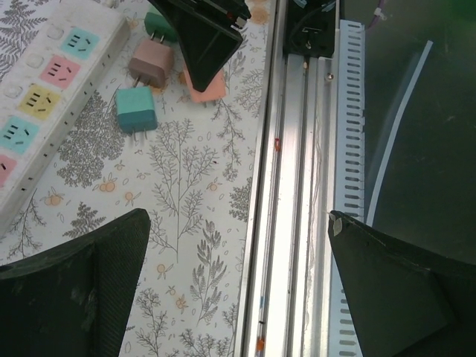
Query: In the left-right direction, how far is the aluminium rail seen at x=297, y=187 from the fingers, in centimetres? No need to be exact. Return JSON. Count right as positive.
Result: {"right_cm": 7}
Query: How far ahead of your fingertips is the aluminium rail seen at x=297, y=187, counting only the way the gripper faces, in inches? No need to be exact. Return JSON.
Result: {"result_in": 6}
